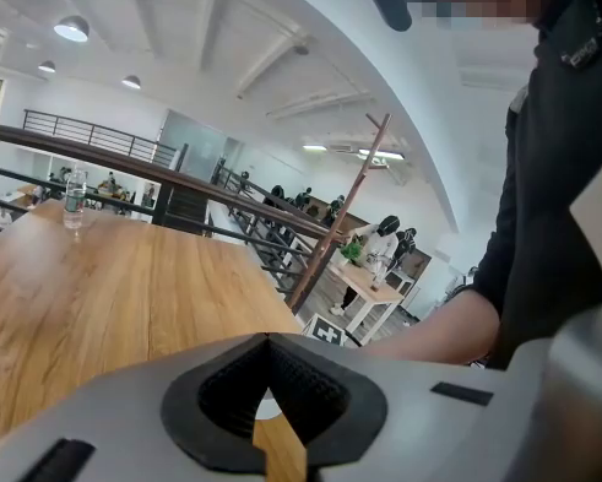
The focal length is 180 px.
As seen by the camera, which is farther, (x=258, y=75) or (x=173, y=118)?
(x=173, y=118)

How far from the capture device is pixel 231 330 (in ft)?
1.407

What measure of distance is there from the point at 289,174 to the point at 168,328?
6413 millimetres

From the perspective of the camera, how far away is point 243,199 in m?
0.941

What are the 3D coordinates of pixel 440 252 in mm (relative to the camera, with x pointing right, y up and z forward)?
(3023, -229, 3623)

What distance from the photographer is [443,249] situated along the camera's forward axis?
3592mm

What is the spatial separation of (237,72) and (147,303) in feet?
18.279

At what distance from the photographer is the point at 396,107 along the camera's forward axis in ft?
4.008

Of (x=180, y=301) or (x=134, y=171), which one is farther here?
(x=134, y=171)

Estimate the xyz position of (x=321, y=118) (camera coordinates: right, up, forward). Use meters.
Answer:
(0.638, 3.253, 4.461)

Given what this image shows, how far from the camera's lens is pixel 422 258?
391.6 cm

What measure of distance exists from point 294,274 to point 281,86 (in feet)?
15.360

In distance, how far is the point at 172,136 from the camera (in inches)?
176.08

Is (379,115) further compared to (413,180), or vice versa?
(413,180)

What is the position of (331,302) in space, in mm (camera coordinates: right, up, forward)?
(503, -975, 2899)

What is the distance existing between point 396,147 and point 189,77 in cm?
559.2

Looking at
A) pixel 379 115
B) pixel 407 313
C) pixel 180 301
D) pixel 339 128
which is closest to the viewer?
pixel 180 301

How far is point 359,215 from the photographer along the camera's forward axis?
5.178 m

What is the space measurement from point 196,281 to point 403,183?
513.6 centimetres

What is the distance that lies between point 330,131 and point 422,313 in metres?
5.247

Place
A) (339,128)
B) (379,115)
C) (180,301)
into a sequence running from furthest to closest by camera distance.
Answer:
(339,128) > (379,115) > (180,301)

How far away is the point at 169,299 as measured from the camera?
0.398 meters

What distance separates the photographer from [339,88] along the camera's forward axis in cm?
311.0
